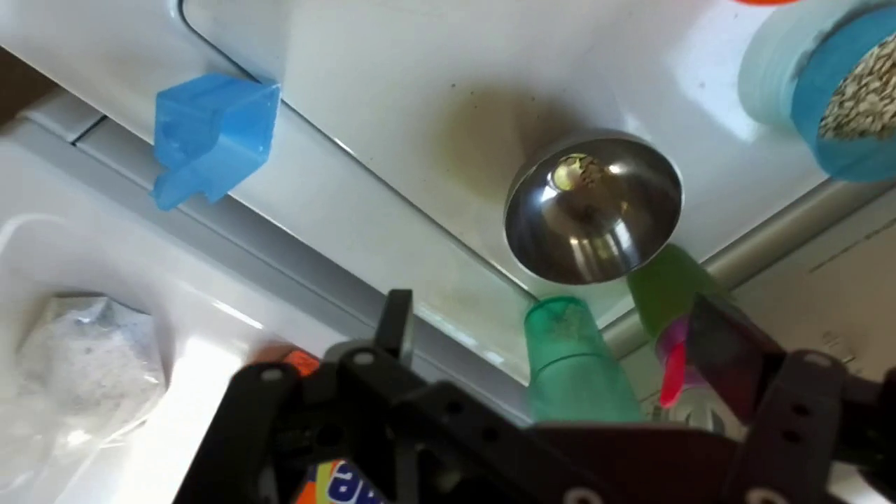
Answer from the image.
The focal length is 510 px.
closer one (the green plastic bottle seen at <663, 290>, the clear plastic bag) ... the green plastic bottle
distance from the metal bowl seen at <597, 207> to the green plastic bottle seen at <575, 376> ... 13 centimeters
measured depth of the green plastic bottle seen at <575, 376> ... 39 centimeters
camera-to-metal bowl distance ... 37 centimeters
